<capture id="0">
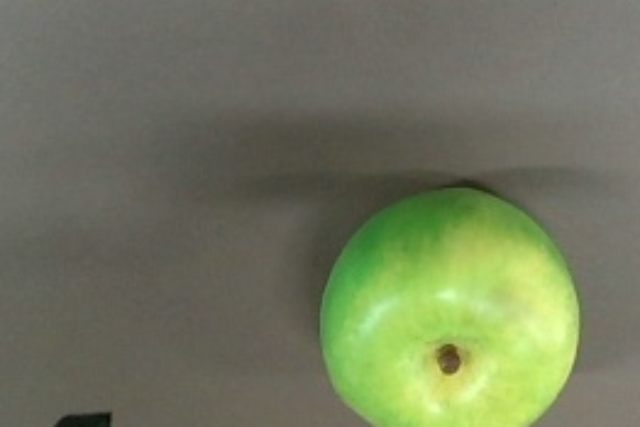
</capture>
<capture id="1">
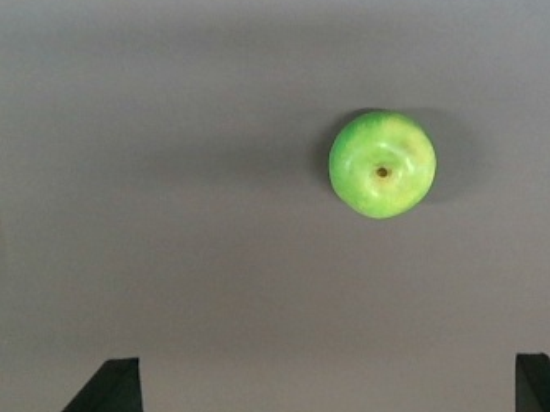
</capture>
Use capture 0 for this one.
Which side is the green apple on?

right

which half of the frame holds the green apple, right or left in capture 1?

right

